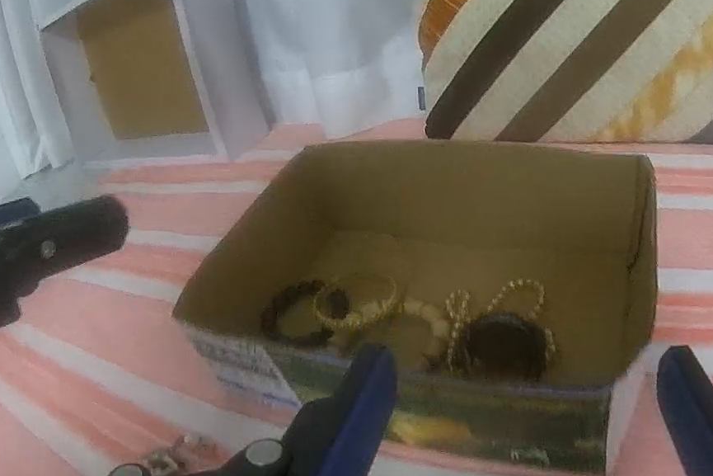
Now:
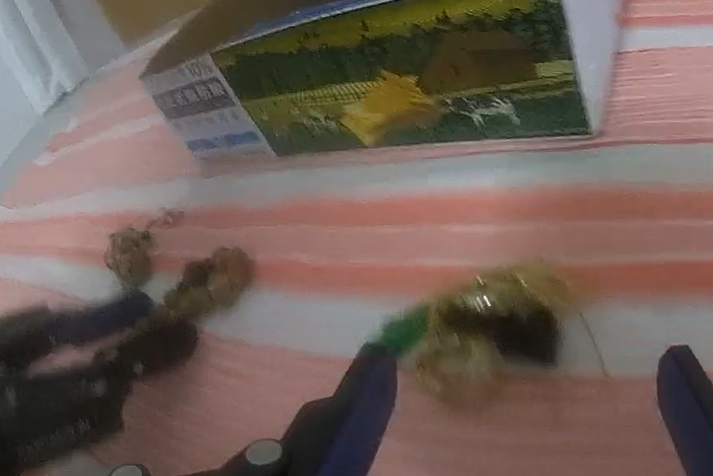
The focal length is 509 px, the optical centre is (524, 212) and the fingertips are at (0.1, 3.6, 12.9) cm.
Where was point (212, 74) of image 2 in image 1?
[262, 358]
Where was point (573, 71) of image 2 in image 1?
[603, 448]
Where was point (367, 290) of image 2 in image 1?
out of view
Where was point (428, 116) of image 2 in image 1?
[470, 445]
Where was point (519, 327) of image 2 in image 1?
out of view
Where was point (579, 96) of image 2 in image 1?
[603, 459]
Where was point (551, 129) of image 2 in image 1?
[574, 469]
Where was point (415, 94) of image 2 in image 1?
[462, 431]
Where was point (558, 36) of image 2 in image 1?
[599, 431]
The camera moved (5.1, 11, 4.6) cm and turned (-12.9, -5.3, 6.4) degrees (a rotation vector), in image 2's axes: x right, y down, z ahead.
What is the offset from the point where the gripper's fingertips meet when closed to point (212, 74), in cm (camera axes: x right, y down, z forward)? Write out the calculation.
Same point in image 1: (262, 358)
Lens distortion: too large to triangulate
Depth by eye: about 22.6 cm
Right of the camera: about -16.6 cm
Down from the camera: about -7.3 cm
Offset = (right, down, depth) - fingertips = (-16.6, -7.3, 22.6) - (0.1, 3.6, 12.9) = (-16.7, -10.9, 9.7) cm
Would the fingertips close on that exact spot? no
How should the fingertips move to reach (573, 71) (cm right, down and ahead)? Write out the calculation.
Same point in image 1: (603, 448)
Lens distortion: too large to triangulate
Depth by eye: about 19.4 cm
Right of the camera: about 1.9 cm
Down from the camera: about -5.6 cm
Offset = (right, down, depth) - fingertips = (1.9, -5.6, 19.4) - (0.1, 3.6, 12.9) = (1.8, -9.2, 6.5) cm
Would the fingertips close on that exact spot? no
